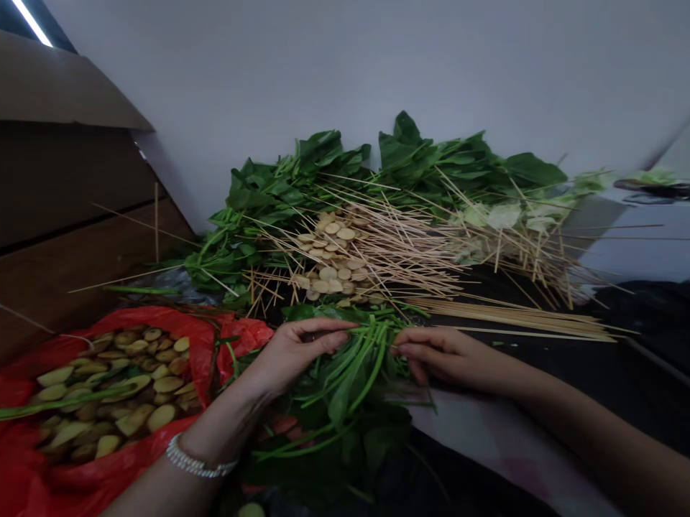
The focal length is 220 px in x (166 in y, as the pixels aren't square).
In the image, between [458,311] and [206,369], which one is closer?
[206,369]

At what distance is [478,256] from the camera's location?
1.824 feet

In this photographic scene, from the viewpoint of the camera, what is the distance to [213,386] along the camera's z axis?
0.28 m

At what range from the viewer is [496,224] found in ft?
1.48

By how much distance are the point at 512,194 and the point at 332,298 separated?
426 mm

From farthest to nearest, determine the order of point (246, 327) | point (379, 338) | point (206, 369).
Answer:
point (246, 327)
point (206, 369)
point (379, 338)

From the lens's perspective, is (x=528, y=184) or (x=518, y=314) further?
(x=528, y=184)

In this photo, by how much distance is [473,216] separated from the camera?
19.15 inches

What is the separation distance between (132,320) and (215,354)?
18.6 cm

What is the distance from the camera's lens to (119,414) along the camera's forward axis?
26.1 cm

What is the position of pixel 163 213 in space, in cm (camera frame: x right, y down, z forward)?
(-44.3, -14.4, 54.5)

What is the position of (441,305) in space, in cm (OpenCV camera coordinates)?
(18.0, 11.7, 41.9)

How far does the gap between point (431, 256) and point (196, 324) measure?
43.1 centimetres

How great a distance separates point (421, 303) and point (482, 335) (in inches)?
4.49

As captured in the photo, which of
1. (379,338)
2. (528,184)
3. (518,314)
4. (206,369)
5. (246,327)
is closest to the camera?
(379,338)

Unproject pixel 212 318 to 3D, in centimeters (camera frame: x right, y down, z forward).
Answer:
(-22.2, 13.4, 37.0)

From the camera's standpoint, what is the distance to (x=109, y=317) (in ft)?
1.20

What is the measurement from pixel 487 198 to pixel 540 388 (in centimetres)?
45.4

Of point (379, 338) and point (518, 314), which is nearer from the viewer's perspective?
point (379, 338)

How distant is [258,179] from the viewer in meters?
0.46

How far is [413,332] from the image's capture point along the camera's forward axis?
0.795 feet

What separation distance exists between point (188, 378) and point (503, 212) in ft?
2.13

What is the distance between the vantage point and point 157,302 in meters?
0.40
